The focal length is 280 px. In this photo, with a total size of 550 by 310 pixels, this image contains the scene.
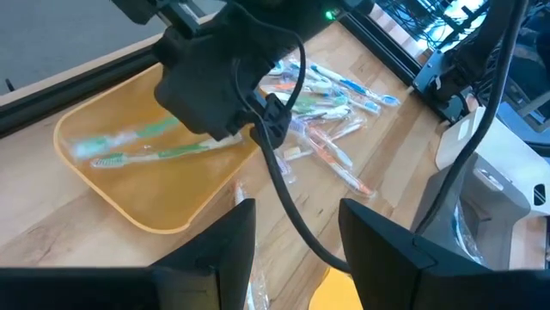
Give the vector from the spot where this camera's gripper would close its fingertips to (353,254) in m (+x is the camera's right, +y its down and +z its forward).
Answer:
(0.015, 0.012, -0.020)

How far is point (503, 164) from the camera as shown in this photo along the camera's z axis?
1.857ft

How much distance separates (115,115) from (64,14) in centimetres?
154.1

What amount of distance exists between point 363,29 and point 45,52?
1398 mm

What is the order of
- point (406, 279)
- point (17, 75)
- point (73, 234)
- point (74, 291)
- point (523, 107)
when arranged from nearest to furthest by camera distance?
point (74, 291) → point (406, 279) → point (73, 234) → point (17, 75) → point (523, 107)

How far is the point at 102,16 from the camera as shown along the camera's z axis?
1441 mm

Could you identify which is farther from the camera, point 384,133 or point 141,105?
point 384,133

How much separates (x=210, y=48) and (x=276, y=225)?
233 millimetres

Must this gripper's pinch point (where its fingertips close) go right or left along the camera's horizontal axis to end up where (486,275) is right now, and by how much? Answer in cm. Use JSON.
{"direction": "right", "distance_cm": 2.2}

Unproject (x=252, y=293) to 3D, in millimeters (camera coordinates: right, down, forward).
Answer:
(-28, 151, 309)

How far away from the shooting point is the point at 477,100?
0.603 meters

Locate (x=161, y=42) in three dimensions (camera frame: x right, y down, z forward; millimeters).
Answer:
(-89, -89, 213)

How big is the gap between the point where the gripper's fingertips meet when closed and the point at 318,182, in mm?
305

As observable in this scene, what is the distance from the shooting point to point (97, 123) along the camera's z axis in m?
0.273

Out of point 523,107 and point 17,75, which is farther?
point 523,107

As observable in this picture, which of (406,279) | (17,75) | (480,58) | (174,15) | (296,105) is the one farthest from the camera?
(17,75)

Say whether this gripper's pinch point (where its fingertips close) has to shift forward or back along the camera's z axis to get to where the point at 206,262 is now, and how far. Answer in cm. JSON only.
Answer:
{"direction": "back", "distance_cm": 5.1}

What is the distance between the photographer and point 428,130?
57.6 cm

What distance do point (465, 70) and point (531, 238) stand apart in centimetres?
36.3

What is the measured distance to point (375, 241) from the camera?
0.075 metres

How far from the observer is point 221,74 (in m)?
0.195

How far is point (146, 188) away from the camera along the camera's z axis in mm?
313

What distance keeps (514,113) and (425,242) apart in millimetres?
2535

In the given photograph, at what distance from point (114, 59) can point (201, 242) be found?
0.374m

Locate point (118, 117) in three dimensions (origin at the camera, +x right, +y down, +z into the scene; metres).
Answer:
(-0.168, -0.042, 0.293)

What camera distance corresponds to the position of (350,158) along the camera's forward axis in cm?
45.5
